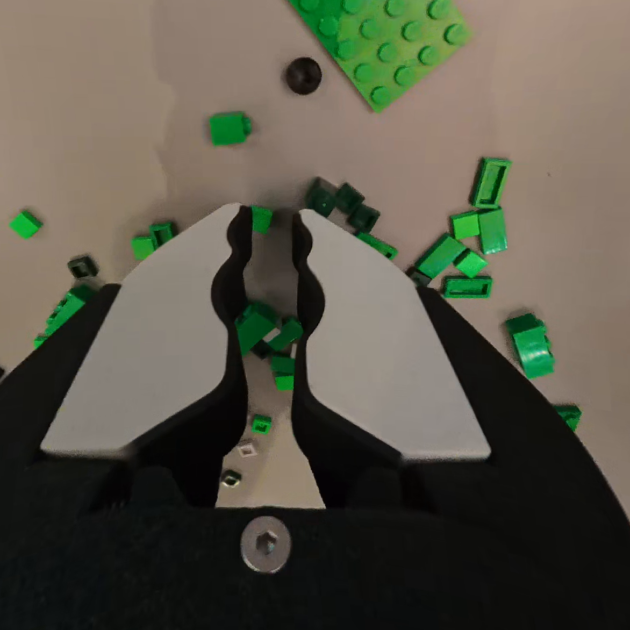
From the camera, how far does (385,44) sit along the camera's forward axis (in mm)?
110

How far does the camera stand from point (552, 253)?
0.520 ft

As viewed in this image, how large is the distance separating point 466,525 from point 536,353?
0.426 feet

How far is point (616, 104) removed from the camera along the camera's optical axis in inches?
5.03

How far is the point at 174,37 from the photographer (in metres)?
0.109

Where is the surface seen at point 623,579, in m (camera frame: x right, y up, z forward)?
(0.035, -0.029, 0.060)

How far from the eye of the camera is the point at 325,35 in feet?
0.353

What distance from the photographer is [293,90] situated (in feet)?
0.380

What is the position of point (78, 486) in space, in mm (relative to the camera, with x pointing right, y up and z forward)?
(-32, -22, 60)

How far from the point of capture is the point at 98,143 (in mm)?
127

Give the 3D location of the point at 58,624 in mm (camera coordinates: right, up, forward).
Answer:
(-26, -30, 47)

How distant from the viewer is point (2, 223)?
14.2cm

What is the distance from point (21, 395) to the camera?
0.225ft
